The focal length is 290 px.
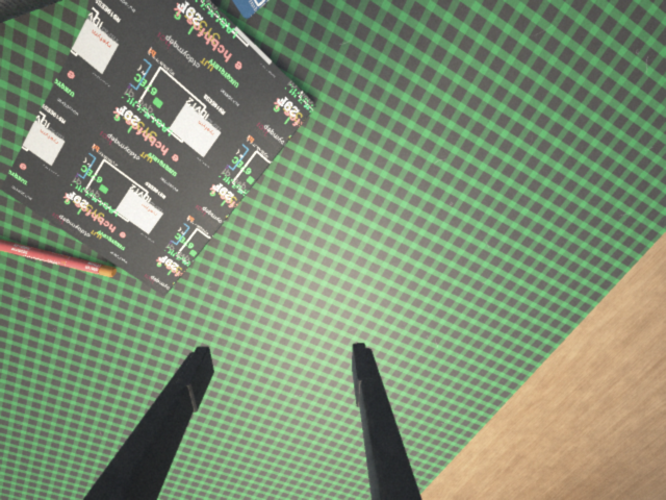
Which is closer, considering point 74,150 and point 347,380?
point 74,150

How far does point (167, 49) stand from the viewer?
19.3 centimetres

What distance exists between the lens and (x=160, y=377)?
0.304m

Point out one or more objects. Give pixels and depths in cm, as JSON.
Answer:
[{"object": "pen", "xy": [56, 258], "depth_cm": 24.6}, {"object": "book", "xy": [154, 133], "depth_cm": 21.1}]

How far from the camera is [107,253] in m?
0.243

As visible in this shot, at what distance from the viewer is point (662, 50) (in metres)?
0.209

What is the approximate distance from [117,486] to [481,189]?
26.7cm

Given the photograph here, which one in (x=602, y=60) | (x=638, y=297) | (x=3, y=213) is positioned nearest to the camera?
(x=602, y=60)

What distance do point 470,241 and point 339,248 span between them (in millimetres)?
117

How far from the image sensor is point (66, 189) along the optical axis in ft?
0.733

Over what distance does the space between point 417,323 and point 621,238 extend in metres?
0.195

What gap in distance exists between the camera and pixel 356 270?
26.5 cm

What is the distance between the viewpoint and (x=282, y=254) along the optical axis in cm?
25.8

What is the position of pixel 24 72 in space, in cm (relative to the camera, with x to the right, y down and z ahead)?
(-21.8, -12.6, 20.5)

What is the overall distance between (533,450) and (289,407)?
1.691m

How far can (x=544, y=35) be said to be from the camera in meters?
0.204

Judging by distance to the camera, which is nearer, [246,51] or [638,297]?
[246,51]

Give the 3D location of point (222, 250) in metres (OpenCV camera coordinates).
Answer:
(-0.098, 0.000, 0.256)
